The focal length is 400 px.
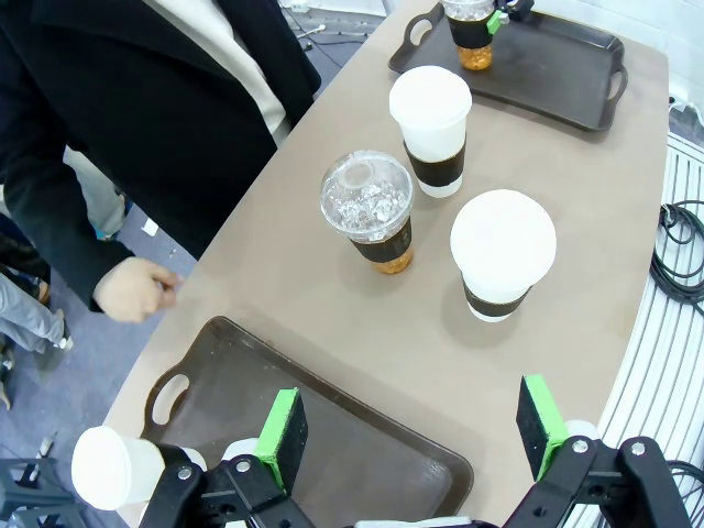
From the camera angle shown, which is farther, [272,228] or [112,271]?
[272,228]

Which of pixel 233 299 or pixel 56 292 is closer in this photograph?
pixel 233 299

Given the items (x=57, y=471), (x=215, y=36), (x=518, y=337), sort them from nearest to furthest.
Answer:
(x=518, y=337), (x=215, y=36), (x=57, y=471)

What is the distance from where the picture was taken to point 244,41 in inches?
21.02

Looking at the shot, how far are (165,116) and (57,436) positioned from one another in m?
2.020

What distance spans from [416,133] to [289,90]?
346 millimetres

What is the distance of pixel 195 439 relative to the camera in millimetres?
478

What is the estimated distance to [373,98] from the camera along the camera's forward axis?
635 millimetres

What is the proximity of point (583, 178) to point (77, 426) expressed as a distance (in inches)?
87.26

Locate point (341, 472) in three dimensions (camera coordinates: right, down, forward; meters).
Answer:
(-0.012, 0.233, 0.419)

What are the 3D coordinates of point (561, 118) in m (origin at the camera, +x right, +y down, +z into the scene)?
(0.318, -0.230, 0.517)

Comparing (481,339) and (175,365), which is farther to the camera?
(175,365)

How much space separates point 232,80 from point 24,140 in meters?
0.315

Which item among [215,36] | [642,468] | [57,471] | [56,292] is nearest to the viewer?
[642,468]

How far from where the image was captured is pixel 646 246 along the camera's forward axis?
0.425m

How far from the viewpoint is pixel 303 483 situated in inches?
16.65

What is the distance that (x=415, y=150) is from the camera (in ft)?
1.455

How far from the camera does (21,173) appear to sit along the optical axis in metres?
0.389

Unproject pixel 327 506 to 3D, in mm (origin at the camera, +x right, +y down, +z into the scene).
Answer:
(-28, 274, 405)

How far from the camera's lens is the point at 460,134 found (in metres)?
0.421

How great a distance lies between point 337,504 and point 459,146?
1.444 feet

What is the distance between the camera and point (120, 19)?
35.0cm

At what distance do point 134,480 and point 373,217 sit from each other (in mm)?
348
